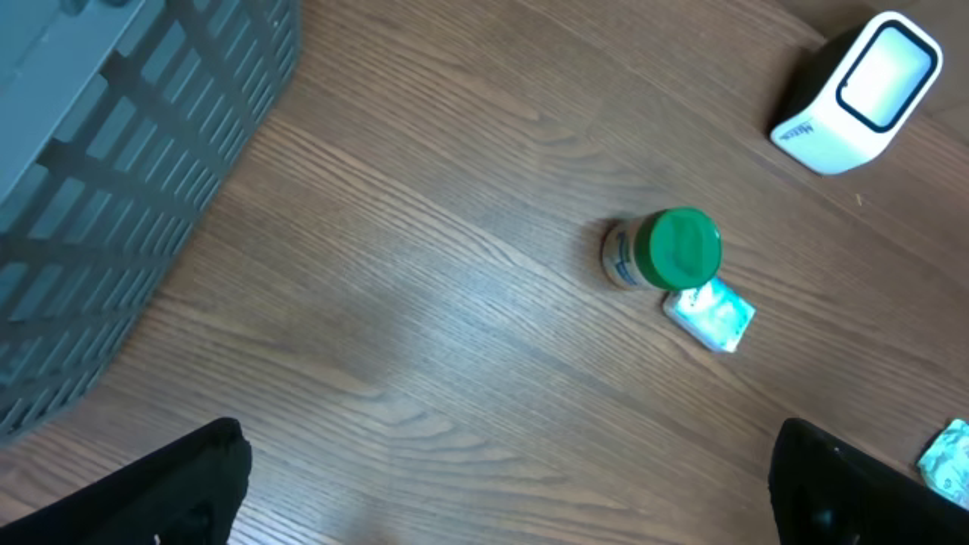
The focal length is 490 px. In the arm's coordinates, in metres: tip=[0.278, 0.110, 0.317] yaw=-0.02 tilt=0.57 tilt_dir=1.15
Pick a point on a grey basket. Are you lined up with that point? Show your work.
Grey basket: pixel (143, 82)
Spot straight below the gripper: (389, 339)
Error right in the image ≈ -0.108 m
Error up in the image ≈ 0.114 m
Image right, in the arm's axes = (cos(yaw), sin(yaw)) = (cos(-0.02), sin(-0.02)) = (1.000, -0.020)
Image up, in the arm's axes = (-sin(yaw), cos(yaw)) = (0.020, 1.000)
Move = error right × image right + error up × image up = -0.108 × (1.000, -0.020) + 0.114 × (0.020, 1.000) = (-0.106, 0.116) m
Target = tip + move = (0.278, 0.110) + (-0.106, 0.116) = (0.172, 0.226) m
Length of the move = √((-0.106)² + 0.116²) = 0.157 m
Lined up (within 0.02 m)? 0.157 ≥ 0.02, so no
